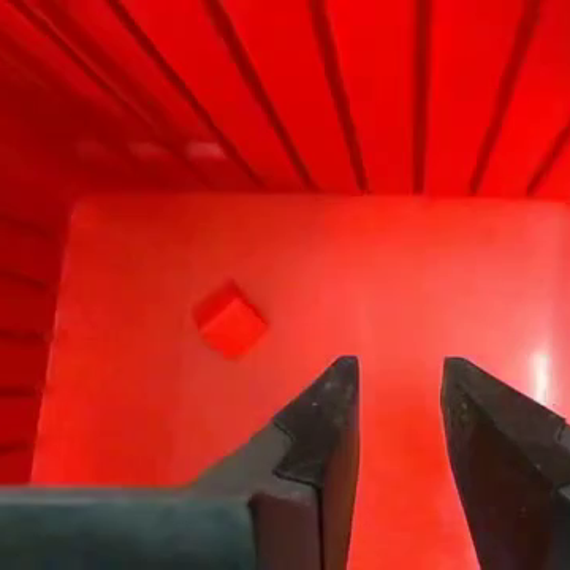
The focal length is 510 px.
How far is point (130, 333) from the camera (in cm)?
32.5
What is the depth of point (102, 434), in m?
0.32
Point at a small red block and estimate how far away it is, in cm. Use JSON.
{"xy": [231, 319], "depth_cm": 30.3}
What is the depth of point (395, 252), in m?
0.31
